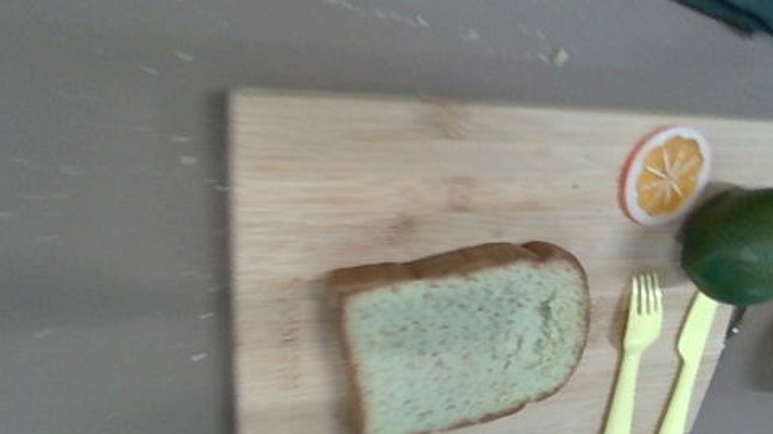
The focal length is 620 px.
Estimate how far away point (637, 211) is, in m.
0.355
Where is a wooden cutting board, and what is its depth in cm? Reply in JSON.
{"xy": [343, 180], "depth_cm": 29.3}
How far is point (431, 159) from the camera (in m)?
0.304
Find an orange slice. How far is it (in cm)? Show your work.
Position in the image: (667, 171)
Endpoints: (635, 221), (694, 129)
Size in the image = √((694 − 635)² + (221 − 129)²) = 109 px
True size ≈ 5.9 cm
Distance = focal length × true size ÷ size in the image = 620 × 5.9 ÷ 109 = 33.6 cm
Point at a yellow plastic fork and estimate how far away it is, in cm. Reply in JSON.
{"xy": [645, 293], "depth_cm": 38.2}
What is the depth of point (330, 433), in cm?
35.8
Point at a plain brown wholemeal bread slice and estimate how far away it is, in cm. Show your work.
Position in the image: (460, 336)
Endpoints: (347, 364), (588, 321)
Size in the image = √((588 − 347)² + (364 − 321)²) = 245 px
True size ≈ 14.1 cm
Distance = focal length × true size ÷ size in the image = 620 × 14.1 ÷ 245 = 35.7 cm
